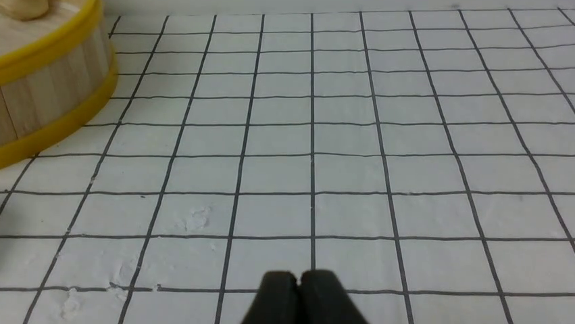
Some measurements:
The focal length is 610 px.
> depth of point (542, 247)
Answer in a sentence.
The estimated depth of point (542, 247) from the camera is 34.5cm.
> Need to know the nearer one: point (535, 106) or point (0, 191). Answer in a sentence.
Out of point (535, 106) and point (0, 191), closest to the camera is point (0, 191).
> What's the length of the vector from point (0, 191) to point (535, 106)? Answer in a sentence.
A string stretched from point (0, 191) to point (535, 106) would measure 37.9cm.
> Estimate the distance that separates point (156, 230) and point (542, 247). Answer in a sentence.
Point (542, 247) lies at a distance from point (156, 230) of about 21.8cm.
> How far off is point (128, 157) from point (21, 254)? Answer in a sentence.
A straight line from point (21, 254) to point (128, 157) would be 9.9cm long.
